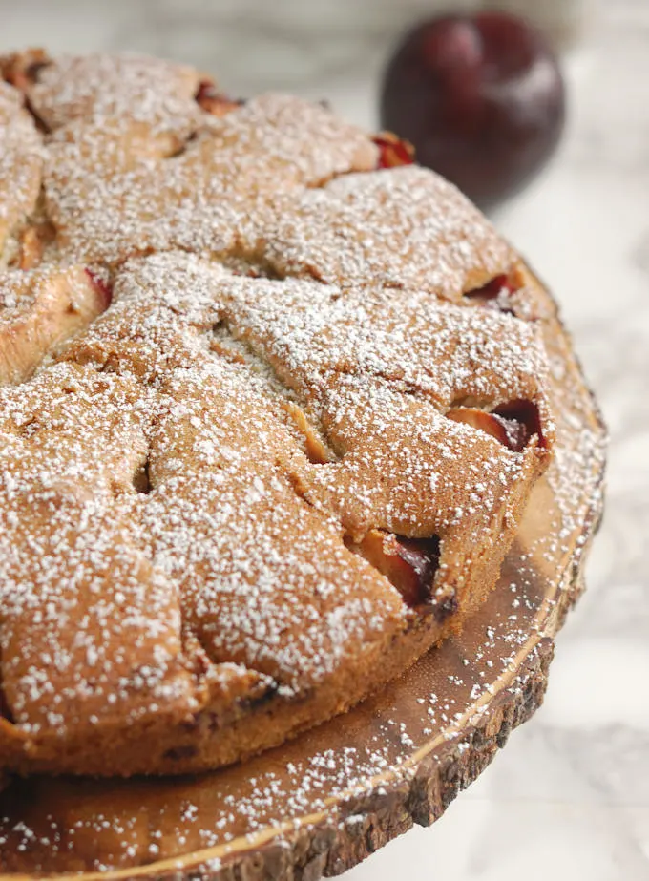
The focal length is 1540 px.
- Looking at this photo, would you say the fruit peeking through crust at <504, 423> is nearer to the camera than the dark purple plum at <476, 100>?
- Yes
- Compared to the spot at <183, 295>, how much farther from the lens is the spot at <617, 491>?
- Approximately 0.092 meters
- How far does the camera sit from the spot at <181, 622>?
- Approximately 0.342 meters
